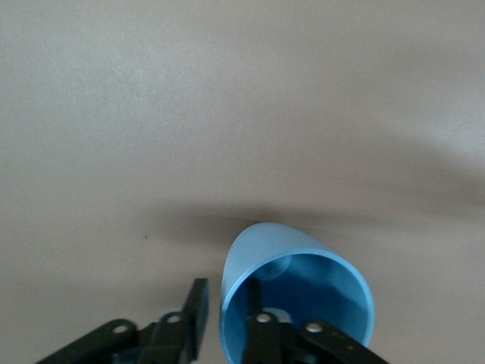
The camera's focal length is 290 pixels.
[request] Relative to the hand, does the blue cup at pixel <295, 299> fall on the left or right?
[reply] right
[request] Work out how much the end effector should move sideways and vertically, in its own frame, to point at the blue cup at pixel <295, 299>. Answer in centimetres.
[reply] right: 4.6, then down: 2.0
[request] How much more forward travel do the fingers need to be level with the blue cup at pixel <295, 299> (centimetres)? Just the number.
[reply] 3.7
